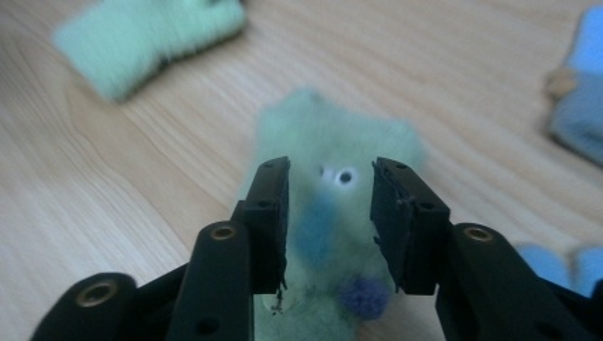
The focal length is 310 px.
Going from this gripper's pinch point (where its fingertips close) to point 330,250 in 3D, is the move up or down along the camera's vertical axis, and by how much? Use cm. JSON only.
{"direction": "down", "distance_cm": 1.9}

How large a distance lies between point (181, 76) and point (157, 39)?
0.021 meters

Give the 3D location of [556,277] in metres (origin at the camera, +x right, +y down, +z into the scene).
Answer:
(0.096, 0.040, 0.115)

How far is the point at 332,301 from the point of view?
3.71 inches

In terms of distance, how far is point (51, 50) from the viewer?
18.1 centimetres

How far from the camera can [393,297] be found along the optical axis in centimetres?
12.1

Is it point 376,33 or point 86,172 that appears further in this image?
point 376,33

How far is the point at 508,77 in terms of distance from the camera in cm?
16.4

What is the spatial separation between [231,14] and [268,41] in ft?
0.080

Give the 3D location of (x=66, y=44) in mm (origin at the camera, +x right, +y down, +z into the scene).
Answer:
(-123, -66, 160)

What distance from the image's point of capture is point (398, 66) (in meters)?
0.169

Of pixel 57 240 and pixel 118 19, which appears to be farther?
pixel 118 19

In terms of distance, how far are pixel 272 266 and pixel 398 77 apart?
0.133 m

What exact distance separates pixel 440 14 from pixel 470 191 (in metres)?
0.113

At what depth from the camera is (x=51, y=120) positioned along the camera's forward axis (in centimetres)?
16.1

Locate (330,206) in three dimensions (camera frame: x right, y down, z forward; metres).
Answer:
(0.010, 0.012, 0.100)

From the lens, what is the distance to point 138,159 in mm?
149

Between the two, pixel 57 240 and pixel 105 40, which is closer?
pixel 57 240

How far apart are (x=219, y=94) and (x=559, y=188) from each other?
0.169m

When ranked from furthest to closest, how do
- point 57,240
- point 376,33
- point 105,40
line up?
point 376,33 → point 105,40 → point 57,240

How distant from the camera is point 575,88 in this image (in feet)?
0.481

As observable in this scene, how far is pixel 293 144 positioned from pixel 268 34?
0.342ft

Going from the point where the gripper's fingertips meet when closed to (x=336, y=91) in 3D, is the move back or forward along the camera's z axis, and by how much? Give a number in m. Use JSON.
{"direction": "forward", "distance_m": 0.050}

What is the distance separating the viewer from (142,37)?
0.157 meters

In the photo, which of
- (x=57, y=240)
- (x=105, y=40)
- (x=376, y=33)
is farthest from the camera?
(x=376, y=33)

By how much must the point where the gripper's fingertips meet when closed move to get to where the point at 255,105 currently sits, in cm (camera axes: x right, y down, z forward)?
(-3.3, -4.0, 4.8)

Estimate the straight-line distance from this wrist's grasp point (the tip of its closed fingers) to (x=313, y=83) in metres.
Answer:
0.075
